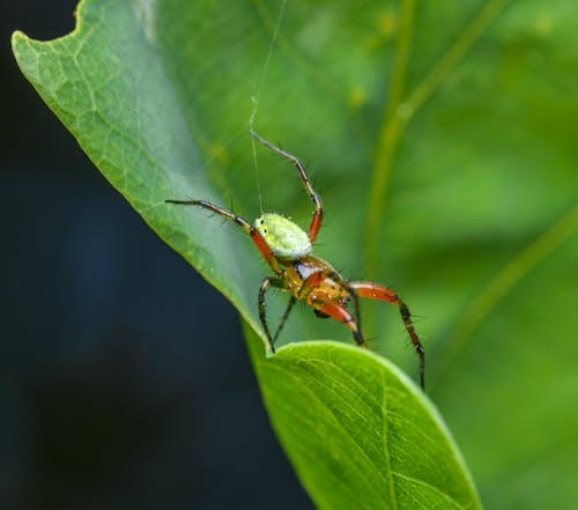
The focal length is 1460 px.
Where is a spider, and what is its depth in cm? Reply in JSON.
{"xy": [309, 267], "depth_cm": 6.1}
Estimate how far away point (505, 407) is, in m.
0.058
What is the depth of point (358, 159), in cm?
5.6
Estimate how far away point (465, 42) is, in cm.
5.5
